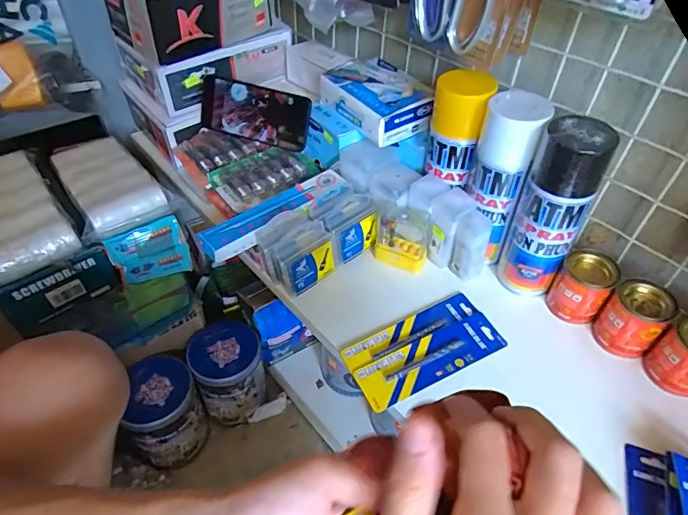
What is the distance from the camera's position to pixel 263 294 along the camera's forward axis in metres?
0.748

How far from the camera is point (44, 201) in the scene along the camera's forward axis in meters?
0.537

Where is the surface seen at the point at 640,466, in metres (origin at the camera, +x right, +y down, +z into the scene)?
(0.267, 0.188, 0.405)

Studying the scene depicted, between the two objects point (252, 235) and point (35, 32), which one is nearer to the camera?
point (252, 235)

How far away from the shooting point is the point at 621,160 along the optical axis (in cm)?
47.3

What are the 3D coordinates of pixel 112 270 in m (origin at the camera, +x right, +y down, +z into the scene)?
(-0.295, 0.017, 0.573)

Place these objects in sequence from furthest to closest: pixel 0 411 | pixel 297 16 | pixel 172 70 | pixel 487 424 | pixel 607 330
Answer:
pixel 297 16 > pixel 172 70 > pixel 607 330 > pixel 0 411 > pixel 487 424

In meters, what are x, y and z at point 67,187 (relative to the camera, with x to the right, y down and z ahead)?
(-0.361, -0.091, 0.586)

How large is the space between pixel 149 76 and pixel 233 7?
14.9 centimetres

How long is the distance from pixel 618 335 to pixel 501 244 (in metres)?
0.152

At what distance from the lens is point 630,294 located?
466 mm

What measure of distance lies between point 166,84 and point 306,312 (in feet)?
1.226

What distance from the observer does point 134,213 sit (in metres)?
0.555

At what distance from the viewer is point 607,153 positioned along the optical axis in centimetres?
40.1

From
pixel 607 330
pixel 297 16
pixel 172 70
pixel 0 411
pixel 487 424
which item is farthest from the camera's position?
pixel 297 16

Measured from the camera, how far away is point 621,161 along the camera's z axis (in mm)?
470

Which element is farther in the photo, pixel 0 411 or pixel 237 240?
pixel 237 240

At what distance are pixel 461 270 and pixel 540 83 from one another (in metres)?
0.237

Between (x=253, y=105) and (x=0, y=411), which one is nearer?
(x=0, y=411)

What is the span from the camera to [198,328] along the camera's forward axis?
0.744 m

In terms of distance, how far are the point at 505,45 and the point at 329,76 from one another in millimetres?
241

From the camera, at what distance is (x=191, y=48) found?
605 mm

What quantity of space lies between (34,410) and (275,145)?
447mm
